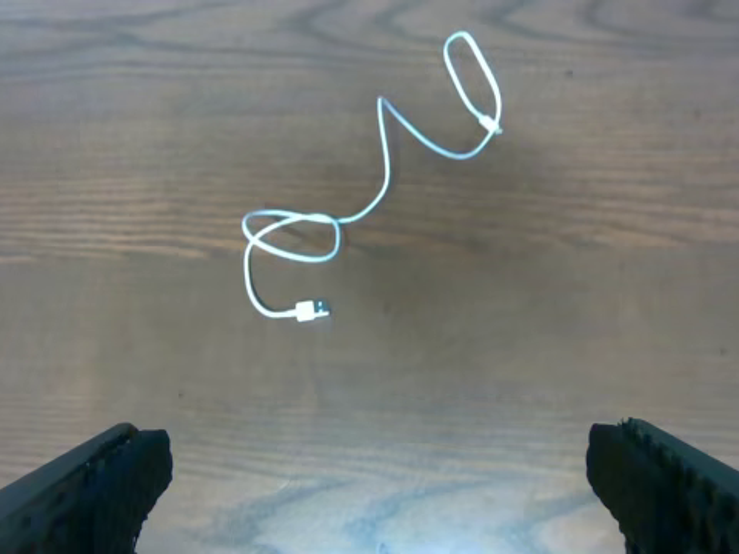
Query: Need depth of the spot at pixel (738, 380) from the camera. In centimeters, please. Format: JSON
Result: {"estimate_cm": 37.1}
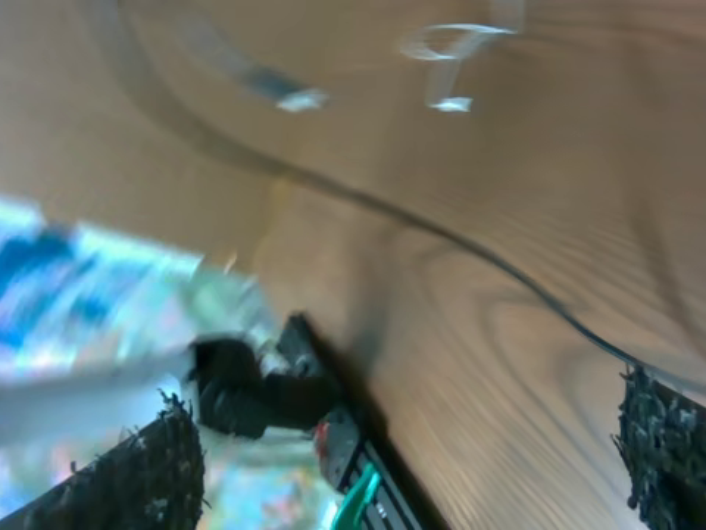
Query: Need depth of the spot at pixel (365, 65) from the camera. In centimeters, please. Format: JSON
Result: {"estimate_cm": 80.9}
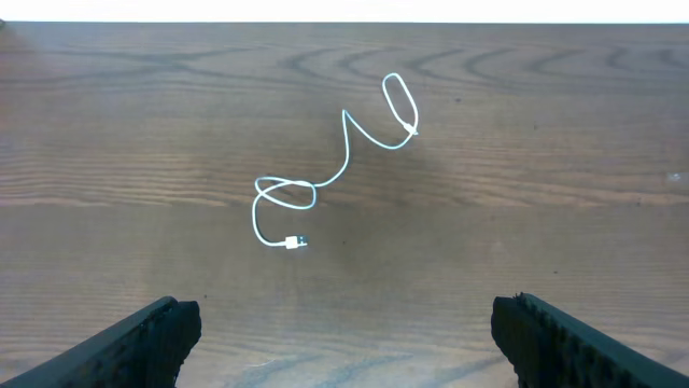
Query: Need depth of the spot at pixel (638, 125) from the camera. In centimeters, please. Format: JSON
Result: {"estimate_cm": 52.0}
